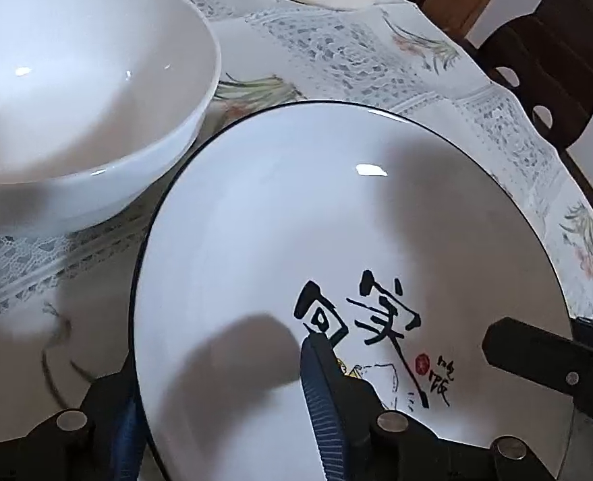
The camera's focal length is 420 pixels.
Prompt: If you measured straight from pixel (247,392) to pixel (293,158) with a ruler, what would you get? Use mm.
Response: about 80 mm

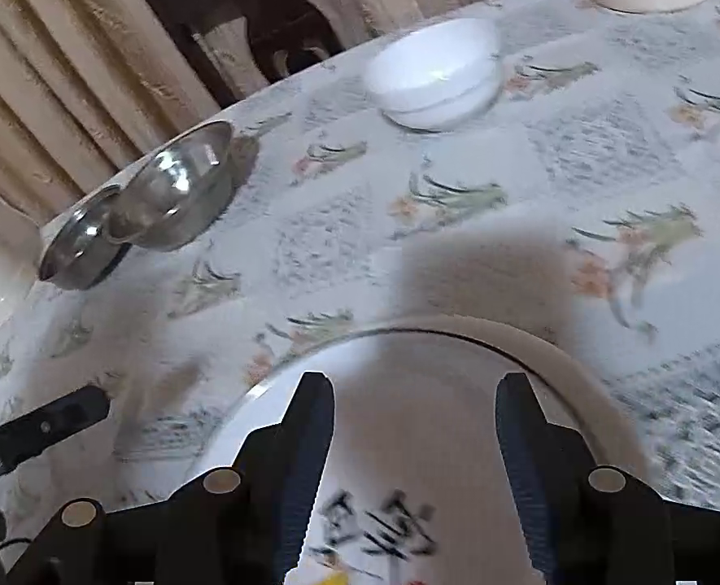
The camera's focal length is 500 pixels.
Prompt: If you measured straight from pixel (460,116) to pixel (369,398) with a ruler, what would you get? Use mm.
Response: about 225 mm

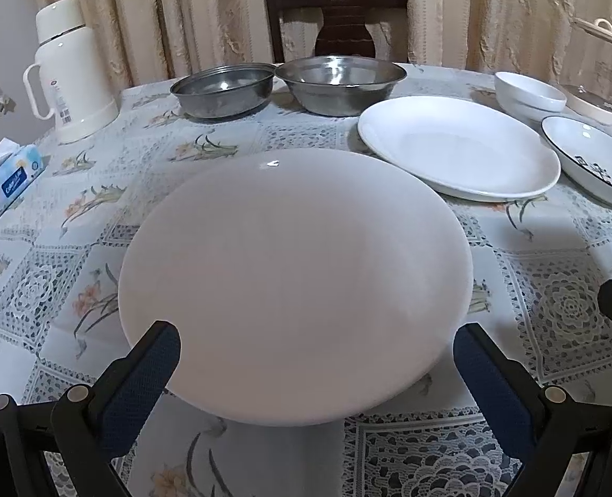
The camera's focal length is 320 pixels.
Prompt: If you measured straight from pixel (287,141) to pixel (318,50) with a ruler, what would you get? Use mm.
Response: about 563 mm

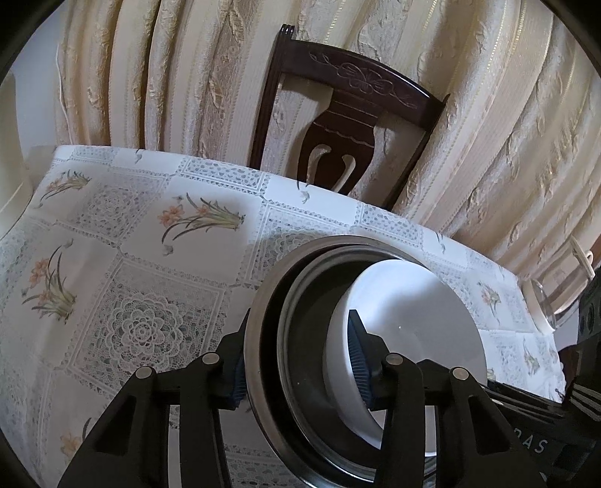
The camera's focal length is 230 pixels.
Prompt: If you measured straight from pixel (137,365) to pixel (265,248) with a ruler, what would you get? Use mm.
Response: about 127 mm

